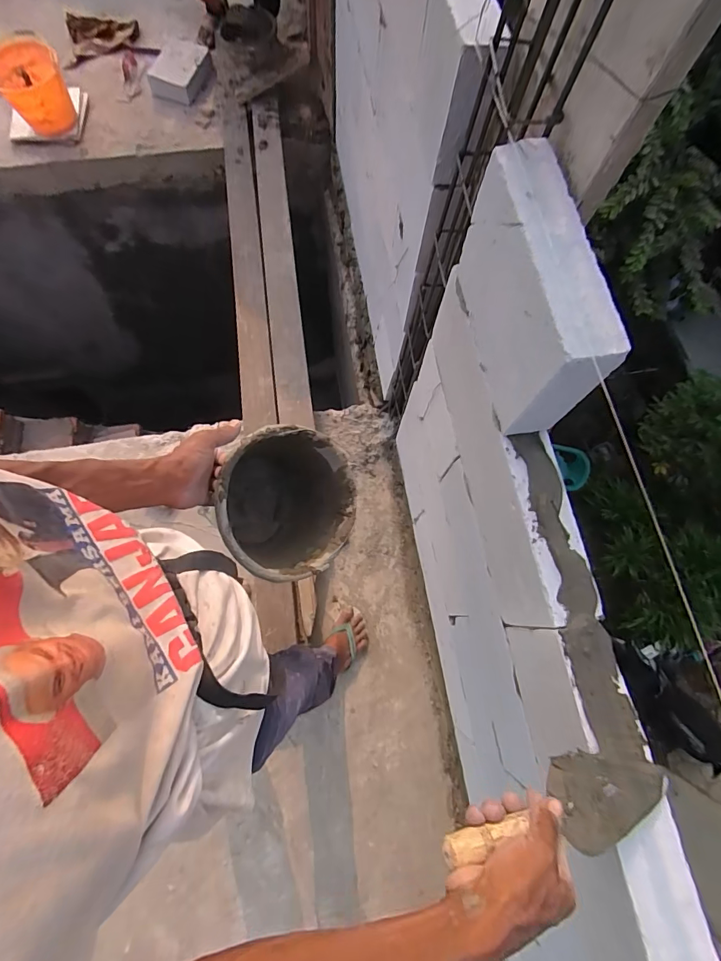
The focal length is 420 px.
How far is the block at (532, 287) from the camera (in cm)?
57.3
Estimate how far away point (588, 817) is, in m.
0.427
